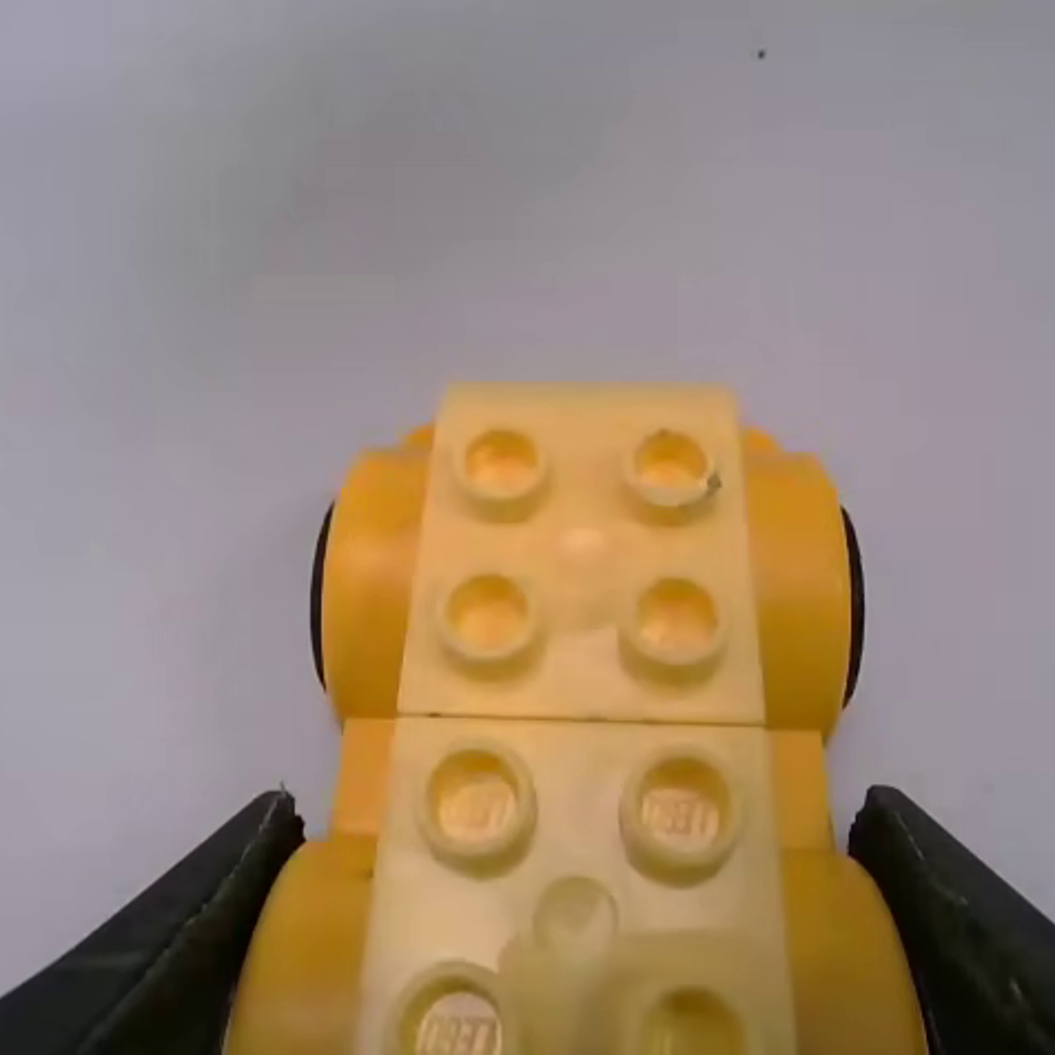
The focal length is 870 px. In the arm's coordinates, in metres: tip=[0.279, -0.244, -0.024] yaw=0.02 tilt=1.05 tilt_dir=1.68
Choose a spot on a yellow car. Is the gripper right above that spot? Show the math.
Yellow car: pixel (584, 559)
Spot straight below the gripper: (559, 845)
Error right in the image ~ 0.007 m
Error up in the image ~ 0.020 m
Image right, in the arm's axes = (cos(yaw), sin(yaw)) = (cos(0.02), sin(0.02)) = (1.000, 0.020)
Image up, in the arm's axes = (-sin(yaw), cos(yaw)) = (-0.020, 1.000)
Move = error right * image right + error up * image up = 0.007 * (1.000, 0.020) + 0.020 * (-0.020, 1.000) = (0.007, 0.020) m
New position = tip + move = (0.279, -0.244) + (0.007, 0.020) = (0.286, -0.224) m
Length of the move = sqrt(0.007**2 + 0.020**2) = 0.021 m
Lined up (within 0.02 m)? 0.021 >= 0.02, so no
